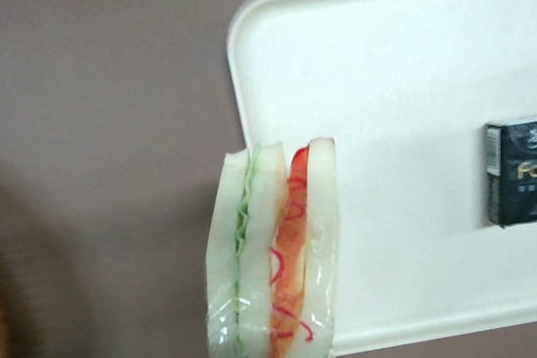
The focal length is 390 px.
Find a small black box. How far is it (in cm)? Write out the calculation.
Pixel: (529, 152)
Endpoints: (531, 119), (533, 221)
Size in the image = √((533 - 531)² + (221 - 119)²) = 102 px
True size ≈ 7.1 cm
Depth = focal length × true size / size in the image = 390 × 7.1 / 102 = 27.1 cm
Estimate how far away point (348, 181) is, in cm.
28.7
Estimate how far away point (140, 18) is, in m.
0.25
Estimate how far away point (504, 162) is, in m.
0.26
